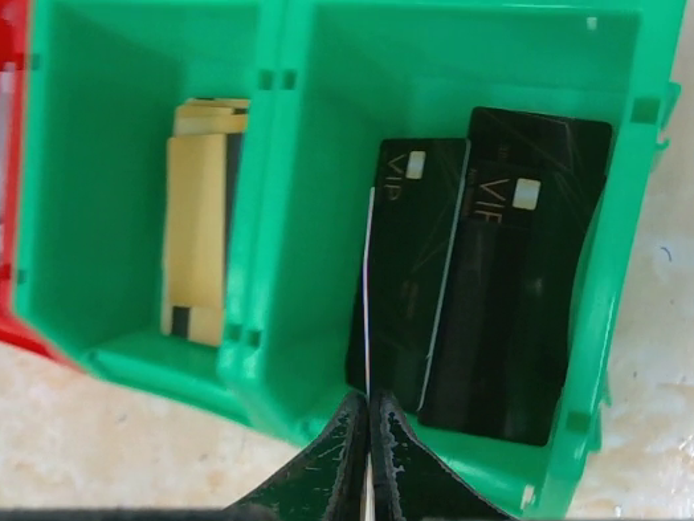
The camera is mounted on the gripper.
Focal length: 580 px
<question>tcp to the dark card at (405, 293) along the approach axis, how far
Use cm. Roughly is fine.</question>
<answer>About 8 centimeters.</answer>
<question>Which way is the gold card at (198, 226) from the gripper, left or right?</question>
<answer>My answer: left.</answer>
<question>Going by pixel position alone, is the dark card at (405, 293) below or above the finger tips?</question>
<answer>The dark card at (405, 293) appears above the finger tips in the photo.</answer>
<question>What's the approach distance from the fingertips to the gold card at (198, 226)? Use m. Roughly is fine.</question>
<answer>About 0.14 meters.</answer>
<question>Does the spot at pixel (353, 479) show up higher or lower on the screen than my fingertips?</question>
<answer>The spot at pixel (353, 479) is lower in the 2D image.</answer>
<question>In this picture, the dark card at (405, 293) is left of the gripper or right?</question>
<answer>Looks like right.</answer>
